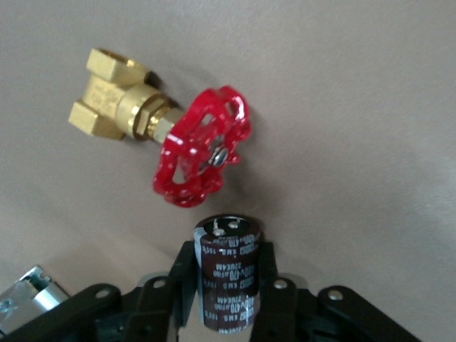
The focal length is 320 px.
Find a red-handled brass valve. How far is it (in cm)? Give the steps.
Pixel: (119, 104)
Endpoints: (74, 103), (238, 157)
Span in the image = √((238 - 74)² + (157 - 103)²) = 173 px
True span ≈ 7.3 cm
Depth = focal length × true span / span in the image = 320 × 7.3 / 173 = 13.5 cm
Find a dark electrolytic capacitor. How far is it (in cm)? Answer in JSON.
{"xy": [227, 240], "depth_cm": 13.1}
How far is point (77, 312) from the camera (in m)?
0.099
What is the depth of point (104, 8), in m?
0.142
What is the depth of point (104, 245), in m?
0.168
